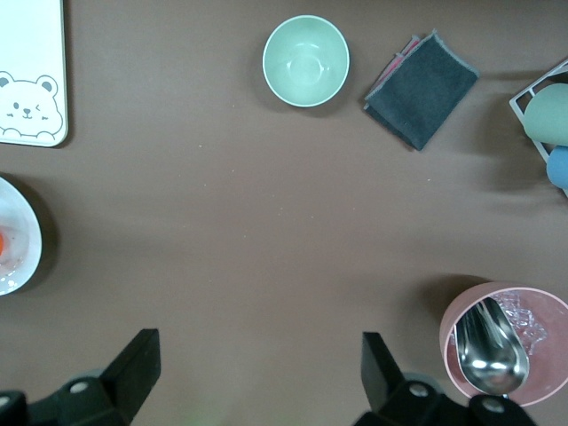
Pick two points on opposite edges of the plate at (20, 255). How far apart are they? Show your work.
Actual size ~ 16.4 cm
Edges: (20, 193), (20, 287)
Apparent size = 287 - 193 = 94 px
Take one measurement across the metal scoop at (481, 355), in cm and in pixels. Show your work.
Actual size ~ 10.0 cm
Edges: (461, 368), (516, 335)
Apparent size = sqrt((516 - 461)**2 + (368 - 335)**2) = 64 px
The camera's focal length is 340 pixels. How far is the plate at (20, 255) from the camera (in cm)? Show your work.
Distance from the camera = focal length * actual size / apparent size = 340 * 16.4 / 94 = 59.3 cm
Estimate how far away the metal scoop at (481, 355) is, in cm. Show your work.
Distance from the camera = focal length * actual size / apparent size = 340 * 10.0 / 64 = 53.1 cm
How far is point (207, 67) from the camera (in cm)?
53.6
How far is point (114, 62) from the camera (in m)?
0.540
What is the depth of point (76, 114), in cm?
55.8
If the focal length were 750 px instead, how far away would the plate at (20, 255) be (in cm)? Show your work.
Distance from the camera = focal length * actual size / apparent size = 750 * 16.4 / 94 = 130.9 cm
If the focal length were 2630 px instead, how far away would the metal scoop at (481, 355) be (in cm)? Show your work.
Distance from the camera = focal length * actual size / apparent size = 2630 * 10.0 / 64 = 410.9 cm
